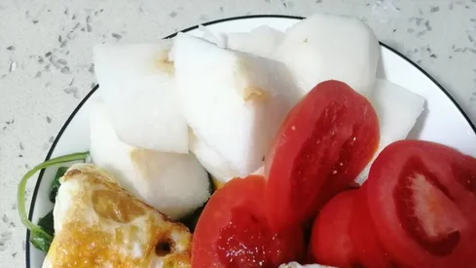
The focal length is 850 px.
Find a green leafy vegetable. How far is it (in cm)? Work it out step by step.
Position in the image: (35, 229)
Edges: (31, 243), (55, 157)
Apparent size = √((55 - 31)² + (243 - 157)²) = 89 px
Physical size ≈ 3.6 cm
Depth = focal length · physical size / apparent size = 850 · 3.6 / 89 = 34.4 cm
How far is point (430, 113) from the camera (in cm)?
34.8
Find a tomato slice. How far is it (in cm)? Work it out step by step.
Position in the image: (318, 152)
Edges: (274, 226), (355, 92)
Apparent size = √((355 - 274)² + (226 - 92)²) = 157 px
Physical size ≈ 5.9 cm
Depth = focal length · physical size / apparent size = 850 · 5.9 / 157 = 31.9 cm
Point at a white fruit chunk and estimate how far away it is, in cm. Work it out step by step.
Position in the image: (232, 99)
Edges: (181, 33), (269, 147)
Apparent size = √((269 - 181)² + (147 - 33)²) = 144 px
Physical size ≈ 5.5 cm
Depth = focal length · physical size / apparent size = 850 · 5.5 / 144 = 32.5 cm
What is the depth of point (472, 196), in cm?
31.0
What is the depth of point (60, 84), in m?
0.421
